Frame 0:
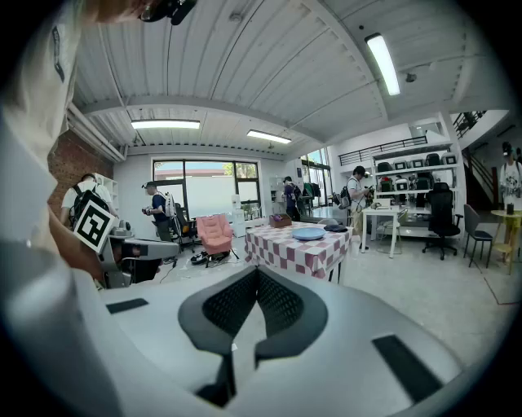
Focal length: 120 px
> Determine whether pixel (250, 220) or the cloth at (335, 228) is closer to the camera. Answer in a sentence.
That's the cloth at (335, 228).
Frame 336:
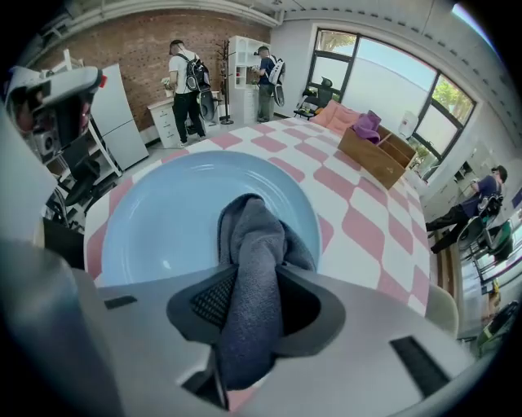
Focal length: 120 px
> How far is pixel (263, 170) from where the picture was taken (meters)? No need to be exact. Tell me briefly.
0.2 m from the camera.
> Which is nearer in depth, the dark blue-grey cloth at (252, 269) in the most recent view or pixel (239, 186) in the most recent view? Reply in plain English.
Looks like the dark blue-grey cloth at (252, 269) in the most recent view.
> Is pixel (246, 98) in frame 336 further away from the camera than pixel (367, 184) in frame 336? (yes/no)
yes
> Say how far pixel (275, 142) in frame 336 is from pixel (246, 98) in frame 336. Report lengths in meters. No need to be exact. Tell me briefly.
roughly 2.8 m
